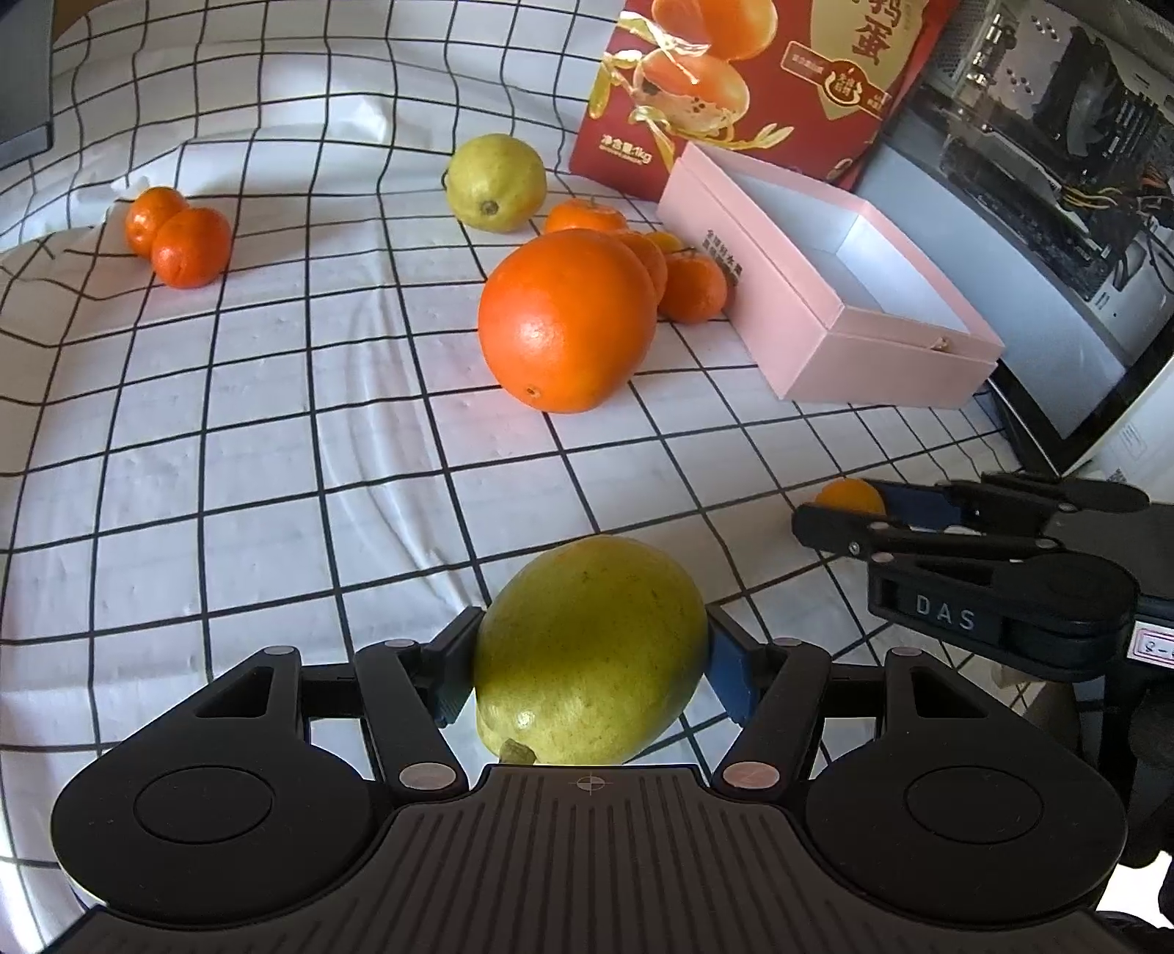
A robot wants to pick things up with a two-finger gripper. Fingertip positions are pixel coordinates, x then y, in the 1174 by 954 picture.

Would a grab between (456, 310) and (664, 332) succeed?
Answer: Yes

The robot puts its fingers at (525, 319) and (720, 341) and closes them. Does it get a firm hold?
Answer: No

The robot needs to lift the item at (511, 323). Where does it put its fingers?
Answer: [[454, 294], [674, 360]]

